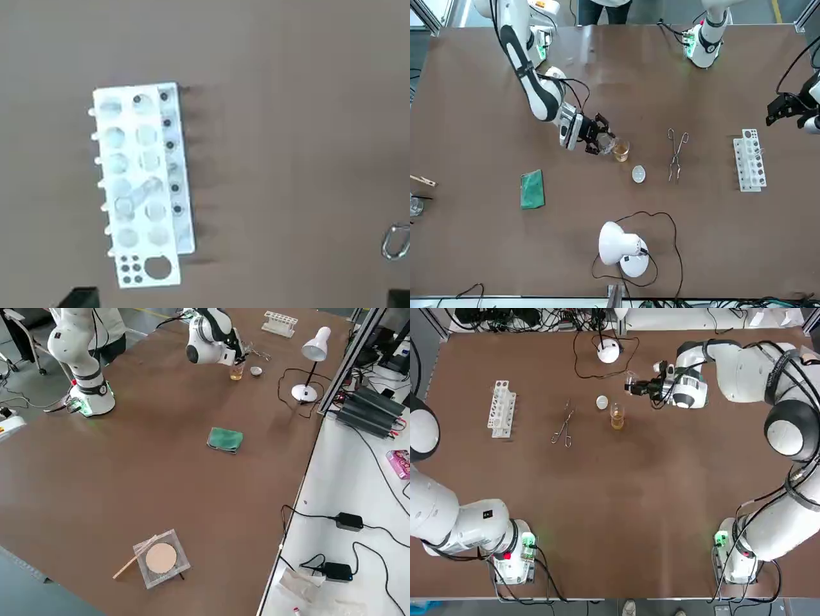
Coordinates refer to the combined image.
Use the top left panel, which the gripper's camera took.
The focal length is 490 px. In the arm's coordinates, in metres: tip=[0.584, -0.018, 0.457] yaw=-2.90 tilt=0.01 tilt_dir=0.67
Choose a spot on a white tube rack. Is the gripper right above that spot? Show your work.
White tube rack: at (139, 187)
Going straight down, the gripper lands at: (276, 130)
Gap right in the picture ~ -0.146 m
Gap up in the picture ~ -0.050 m
Picture right, in the arm's axes = (cos(yaw), sin(yaw)) = (cos(-2.90), sin(-2.90)) = (-0.971, -0.239)
Picture up, in the arm's axes = (-sin(yaw), cos(yaw)) = (0.239, -0.971)
Move = gap right * picture right + gap up * picture up = -0.146 * (-0.971, -0.239) + (-0.050) * (0.239, -0.971) = (0.130, 0.083) m
Target = tip + move = (0.584, -0.018) + (0.130, 0.083) = (0.714, 0.065) m
Distance to move = sqrt(0.130**2 + 0.083**2) = 0.154 m
Lined up (within 0.02 m)? 0.154 >= 0.02, so no
